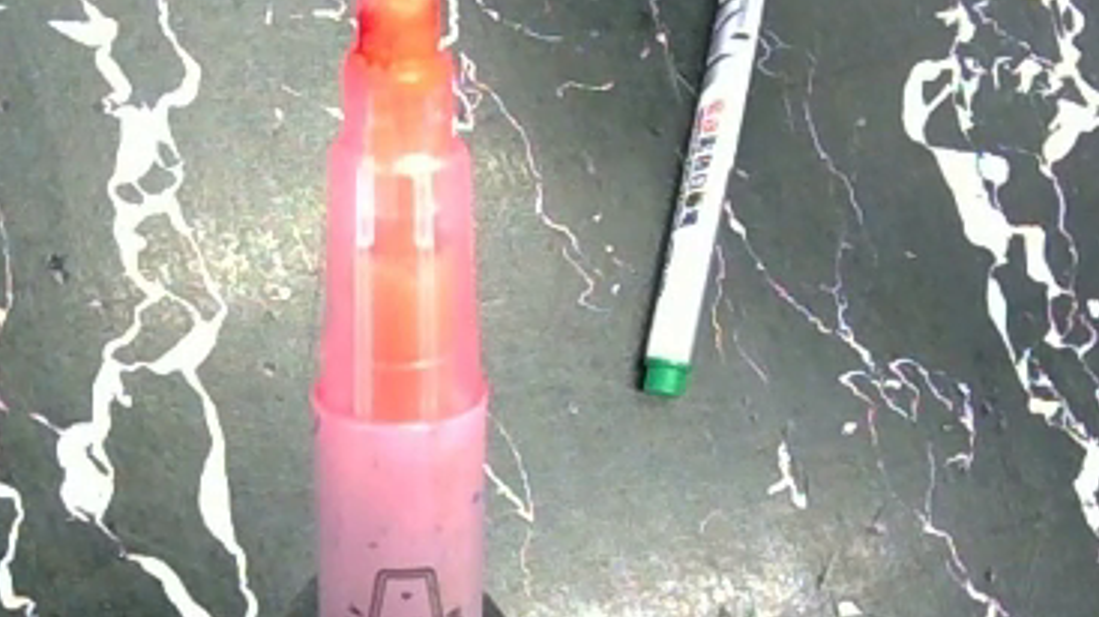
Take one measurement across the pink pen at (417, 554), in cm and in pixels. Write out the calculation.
Real size ≈ 1.1 cm
Edge pixels: (321, 554), (483, 554)
Size in pixels = 483 − 321 = 162 px
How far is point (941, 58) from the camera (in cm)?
31.2
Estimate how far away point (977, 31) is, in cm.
31.3
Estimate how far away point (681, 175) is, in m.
0.30
